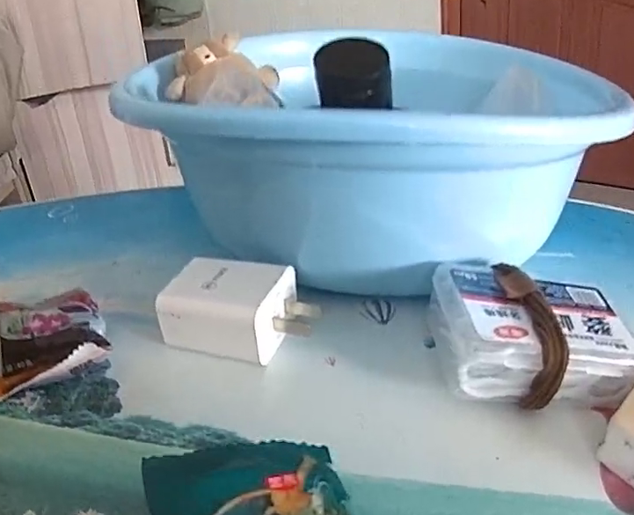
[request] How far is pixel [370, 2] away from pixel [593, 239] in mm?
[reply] ~1417 mm.
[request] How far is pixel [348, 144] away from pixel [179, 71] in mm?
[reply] ~168 mm.
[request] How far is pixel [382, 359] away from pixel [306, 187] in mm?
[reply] ~71 mm.
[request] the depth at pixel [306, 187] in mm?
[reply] ~191 mm.
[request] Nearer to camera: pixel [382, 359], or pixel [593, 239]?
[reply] Pixel [382, 359].
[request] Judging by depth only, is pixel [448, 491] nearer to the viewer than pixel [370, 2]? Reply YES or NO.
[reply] YES.
